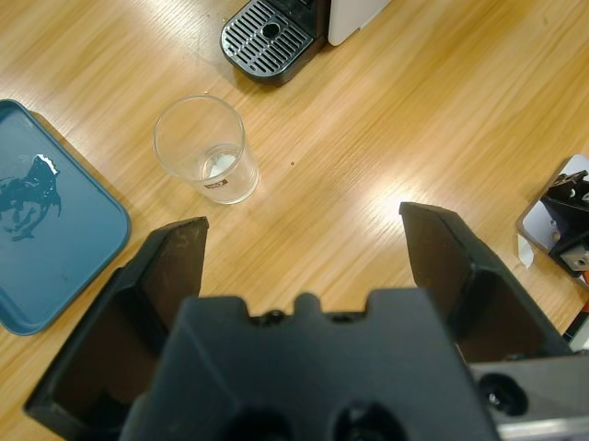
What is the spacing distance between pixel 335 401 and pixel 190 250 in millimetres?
83

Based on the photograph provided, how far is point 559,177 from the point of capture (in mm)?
273

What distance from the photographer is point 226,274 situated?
279 millimetres

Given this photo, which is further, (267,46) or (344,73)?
(344,73)

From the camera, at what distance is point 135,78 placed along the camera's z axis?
304mm

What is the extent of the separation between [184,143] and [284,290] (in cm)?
17.5

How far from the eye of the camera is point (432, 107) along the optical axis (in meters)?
0.295

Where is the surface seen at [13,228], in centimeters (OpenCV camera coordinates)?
(-30.9, -1.1, 28.6)

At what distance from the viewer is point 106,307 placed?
6.8 cm

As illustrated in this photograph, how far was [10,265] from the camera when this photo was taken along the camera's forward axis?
282 millimetres

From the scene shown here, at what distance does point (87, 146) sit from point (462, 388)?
1.253 feet

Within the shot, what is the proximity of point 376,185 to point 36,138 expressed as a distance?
378 millimetres

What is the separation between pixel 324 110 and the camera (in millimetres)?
297

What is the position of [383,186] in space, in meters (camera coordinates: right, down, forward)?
(0.087, -0.054, 0.286)

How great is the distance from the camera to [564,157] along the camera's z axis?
0.287 metres

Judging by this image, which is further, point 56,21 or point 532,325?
point 56,21

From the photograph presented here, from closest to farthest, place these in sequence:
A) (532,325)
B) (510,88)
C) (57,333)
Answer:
(532,325)
(57,333)
(510,88)

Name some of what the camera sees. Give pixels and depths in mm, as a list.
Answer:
- tumbler (204,150): 289 mm
